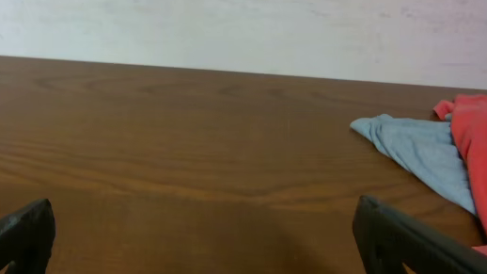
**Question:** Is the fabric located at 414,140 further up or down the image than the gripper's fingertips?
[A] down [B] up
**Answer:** B

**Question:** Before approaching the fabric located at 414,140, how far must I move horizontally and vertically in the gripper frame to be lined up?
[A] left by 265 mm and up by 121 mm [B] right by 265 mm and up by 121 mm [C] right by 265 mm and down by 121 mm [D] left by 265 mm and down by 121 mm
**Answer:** C

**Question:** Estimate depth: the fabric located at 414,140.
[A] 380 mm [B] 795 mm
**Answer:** A

